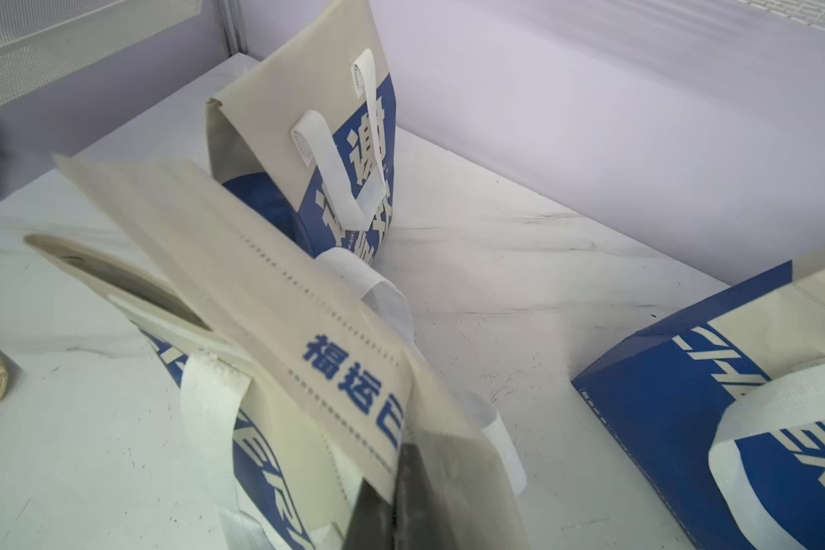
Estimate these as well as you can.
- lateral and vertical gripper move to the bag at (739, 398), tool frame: right: 24.8 cm; down: 10.0 cm
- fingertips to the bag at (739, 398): 29.4 cm
